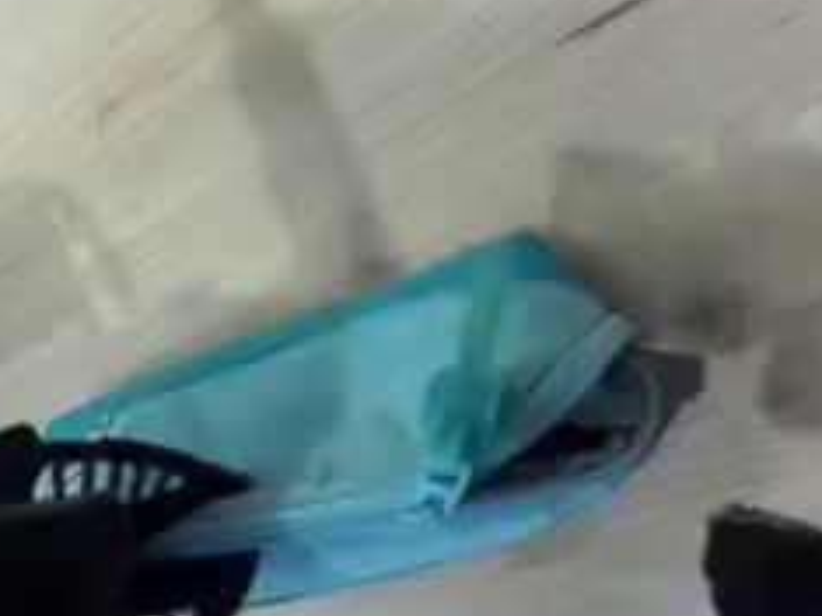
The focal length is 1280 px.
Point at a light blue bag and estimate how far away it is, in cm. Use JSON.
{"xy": [431, 414], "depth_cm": 30.2}
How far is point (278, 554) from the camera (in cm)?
33.3
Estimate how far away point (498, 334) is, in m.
0.318
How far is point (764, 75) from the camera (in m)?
0.322
